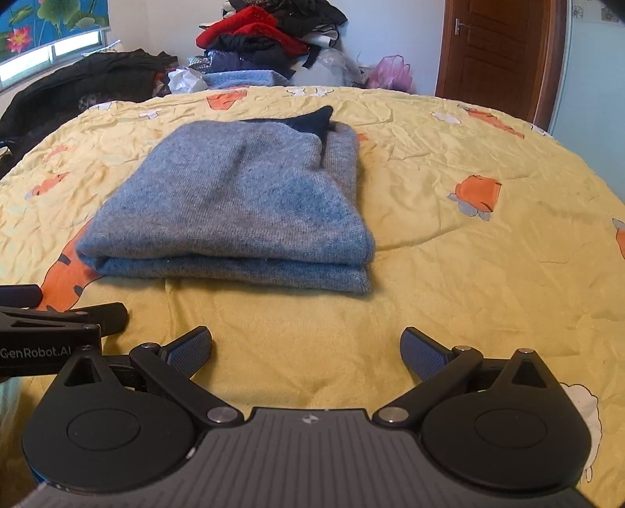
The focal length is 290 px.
more distant: the surface at [423, 345] or the surface at [446, 256] = the surface at [446, 256]
d_depth(the surface at [404, 129], the surface at [510, 365]) = 32.5 centimetres
sensor-to-surface at [335, 292] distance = 16.9 centimetres
Euclidean distance the surface at [423, 345] to the surface at [374, 166] = 22.7 centimetres
depth reading for the surface at [374, 166] = 28.9 centimetres
the surface at [192, 129] z-depth = 26.3 centimetres
the surface at [192, 129] ↔ the surface at [404, 129] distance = 30.4 centimetres
